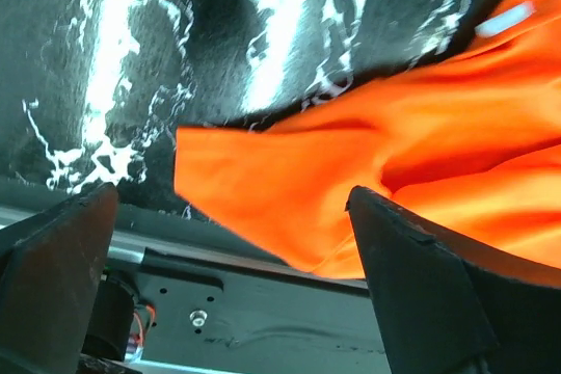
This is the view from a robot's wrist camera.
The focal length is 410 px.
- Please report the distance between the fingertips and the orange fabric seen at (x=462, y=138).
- 193mm.
